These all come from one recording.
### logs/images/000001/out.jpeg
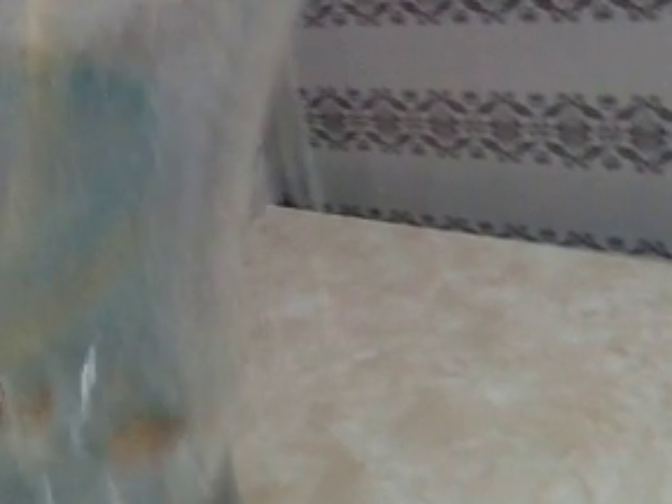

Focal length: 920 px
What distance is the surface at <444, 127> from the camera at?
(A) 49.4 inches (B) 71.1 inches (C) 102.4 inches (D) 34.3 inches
(D) 34.3 inches
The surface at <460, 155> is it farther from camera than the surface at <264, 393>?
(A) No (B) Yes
(B) Yes
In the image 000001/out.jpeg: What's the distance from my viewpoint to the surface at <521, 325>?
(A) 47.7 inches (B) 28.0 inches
(B) 28.0 inches
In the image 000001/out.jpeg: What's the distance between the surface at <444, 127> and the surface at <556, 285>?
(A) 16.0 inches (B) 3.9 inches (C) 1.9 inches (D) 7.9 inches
(D) 7.9 inches
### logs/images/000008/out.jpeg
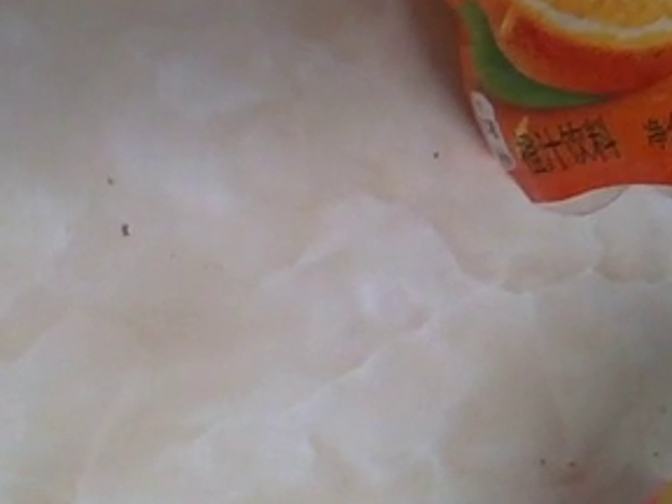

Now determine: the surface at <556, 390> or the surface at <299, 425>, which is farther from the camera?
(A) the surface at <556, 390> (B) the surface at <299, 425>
(A) the surface at <556, 390>
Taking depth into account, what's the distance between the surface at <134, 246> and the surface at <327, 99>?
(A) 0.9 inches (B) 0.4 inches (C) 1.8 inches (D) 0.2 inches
(C) 1.8 inches
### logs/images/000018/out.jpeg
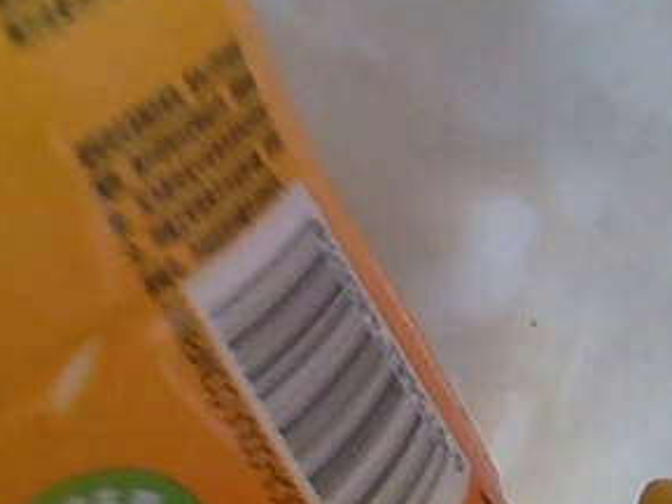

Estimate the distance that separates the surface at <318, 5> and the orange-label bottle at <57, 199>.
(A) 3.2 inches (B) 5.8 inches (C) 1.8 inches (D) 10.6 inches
(A) 3.2 inches
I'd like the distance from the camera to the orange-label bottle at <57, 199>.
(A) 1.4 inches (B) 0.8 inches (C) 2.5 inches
(C) 2.5 inches
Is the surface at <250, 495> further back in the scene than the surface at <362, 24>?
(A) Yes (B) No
(B) No
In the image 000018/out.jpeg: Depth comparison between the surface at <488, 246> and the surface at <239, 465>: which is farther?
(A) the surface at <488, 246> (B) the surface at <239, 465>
(A) the surface at <488, 246>
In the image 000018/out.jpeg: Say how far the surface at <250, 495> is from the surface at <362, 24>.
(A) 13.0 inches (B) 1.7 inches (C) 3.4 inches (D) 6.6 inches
(C) 3.4 inches
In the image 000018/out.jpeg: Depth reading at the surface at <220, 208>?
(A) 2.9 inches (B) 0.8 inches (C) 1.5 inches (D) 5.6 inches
(A) 2.9 inches
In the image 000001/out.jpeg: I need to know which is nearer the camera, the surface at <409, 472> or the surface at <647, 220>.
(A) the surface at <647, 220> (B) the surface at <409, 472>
(B) the surface at <409, 472>
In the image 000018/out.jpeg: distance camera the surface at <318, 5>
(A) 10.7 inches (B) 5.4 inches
(B) 5.4 inches
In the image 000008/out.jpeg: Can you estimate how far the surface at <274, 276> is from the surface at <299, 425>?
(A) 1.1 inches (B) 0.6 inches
(A) 1.1 inches
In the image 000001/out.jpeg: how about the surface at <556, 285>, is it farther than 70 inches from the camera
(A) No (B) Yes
(A) No
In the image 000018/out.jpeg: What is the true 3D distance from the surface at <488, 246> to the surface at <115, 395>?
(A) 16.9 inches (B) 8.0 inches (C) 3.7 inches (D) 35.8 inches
(C) 3.7 inches
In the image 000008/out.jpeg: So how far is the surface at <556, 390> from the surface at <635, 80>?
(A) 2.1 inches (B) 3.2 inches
(B) 3.2 inches
